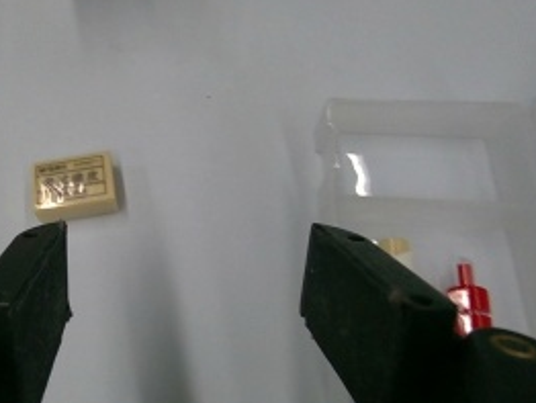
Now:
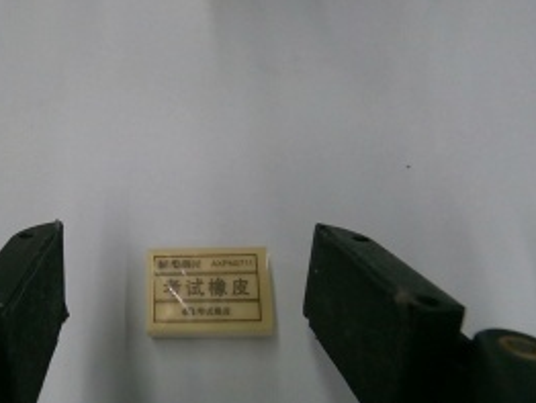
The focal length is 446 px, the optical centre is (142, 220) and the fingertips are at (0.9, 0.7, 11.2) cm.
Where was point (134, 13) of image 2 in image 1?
[22, 19]
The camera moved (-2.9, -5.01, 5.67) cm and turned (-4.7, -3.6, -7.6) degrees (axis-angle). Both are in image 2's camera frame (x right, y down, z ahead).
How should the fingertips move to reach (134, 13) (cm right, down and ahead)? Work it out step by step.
In image 1: (22, 19)
Lens distortion: small
With the camera's turn undone = (22, 19) rotated by (4.7, 3.6, 7.6) degrees = (78, -37)
Shift in x = 78 - 134 = -56 px
Pixels from centre = 78 - 142 = -64 px
Depth = (focal length * move right - pixels from centre * move ahead) / shift = (446 * (-2.9) - (-64) * 5.67) / (-56) = (-1293.4 - (-362.88)) / (-56) = -930.52 / (-56) = 16.6 cm
Right of the camera = (x - centre x) * depth / focal length = (134 - 142) * 16.6 / 446 = -0.3 cm
Down from the camera = (y - centre y) * depth / focal length = (13 - 220) * 16.6 / 446 = -7.7 cm
Offset = (right, down, depth) - fingertips = (-0.3, -7.7, 16.6) - (0.9, 0.7, 11.2) = (-1.2, -8.4, 5.4) cm
If I closed now, would that point be between the fingertips? no
